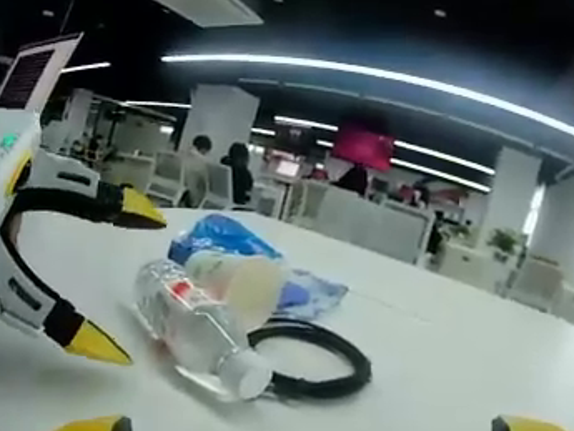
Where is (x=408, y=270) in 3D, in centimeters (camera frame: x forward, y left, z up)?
(104.3, -37.6, -16.5)

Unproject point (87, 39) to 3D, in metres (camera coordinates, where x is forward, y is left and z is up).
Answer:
(4.603, 3.245, 2.999)

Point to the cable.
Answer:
[306, 356]

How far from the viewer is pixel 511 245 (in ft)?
10.330

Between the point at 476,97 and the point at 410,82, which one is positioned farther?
the point at 410,82

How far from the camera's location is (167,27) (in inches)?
172.63

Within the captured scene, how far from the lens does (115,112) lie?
5447mm

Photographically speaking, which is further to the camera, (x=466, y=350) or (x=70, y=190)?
(x=466, y=350)

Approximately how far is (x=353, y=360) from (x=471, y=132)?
579.7 cm

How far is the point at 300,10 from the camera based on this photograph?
3.440 metres

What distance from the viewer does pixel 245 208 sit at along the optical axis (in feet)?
11.845

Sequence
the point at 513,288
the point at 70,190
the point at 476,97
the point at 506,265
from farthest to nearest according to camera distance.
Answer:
the point at 476,97 → the point at 506,265 → the point at 513,288 → the point at 70,190

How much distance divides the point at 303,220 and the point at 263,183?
1.605m

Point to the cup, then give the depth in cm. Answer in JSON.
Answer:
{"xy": [235, 283], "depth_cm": 31.7}

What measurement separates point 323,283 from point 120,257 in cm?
31.7

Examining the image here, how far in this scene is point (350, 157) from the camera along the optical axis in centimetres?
363.8

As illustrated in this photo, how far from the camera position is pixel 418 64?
3756 millimetres

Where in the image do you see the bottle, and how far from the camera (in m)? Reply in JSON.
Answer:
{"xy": [193, 331], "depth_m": 0.259}

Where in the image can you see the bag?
(240,252)

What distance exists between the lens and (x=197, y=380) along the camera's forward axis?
24.6 centimetres

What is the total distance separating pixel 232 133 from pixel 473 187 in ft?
13.148
